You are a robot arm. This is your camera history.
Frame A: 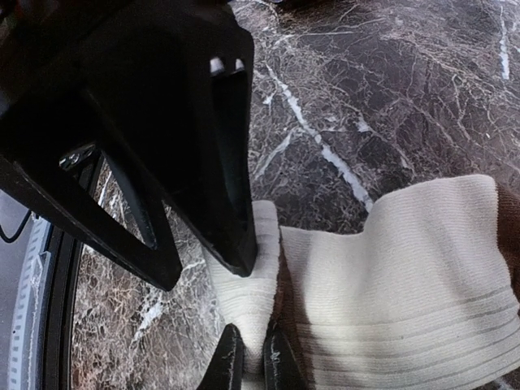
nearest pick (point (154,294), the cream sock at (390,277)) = cream sock at (390,277)
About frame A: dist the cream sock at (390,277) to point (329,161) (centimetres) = 6.7
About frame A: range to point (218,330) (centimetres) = 11.4
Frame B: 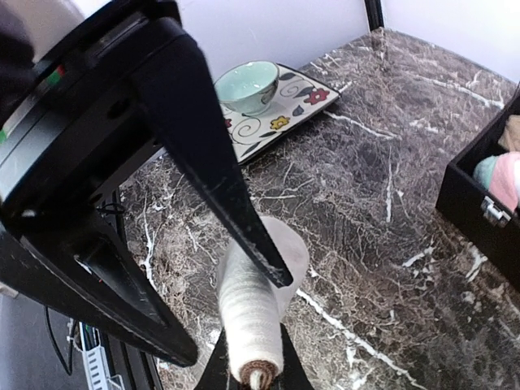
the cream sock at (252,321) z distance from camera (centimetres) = 7.2
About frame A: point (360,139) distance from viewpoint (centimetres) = 13.3
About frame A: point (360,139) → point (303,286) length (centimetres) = 7.9
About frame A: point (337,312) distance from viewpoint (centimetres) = 9.1
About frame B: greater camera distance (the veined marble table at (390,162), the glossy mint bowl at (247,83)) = glossy mint bowl
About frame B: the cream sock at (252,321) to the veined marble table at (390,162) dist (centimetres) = 32.1
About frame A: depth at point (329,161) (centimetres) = 13.5
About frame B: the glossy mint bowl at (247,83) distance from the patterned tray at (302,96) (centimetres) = 9.9
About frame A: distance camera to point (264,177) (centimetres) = 14.8
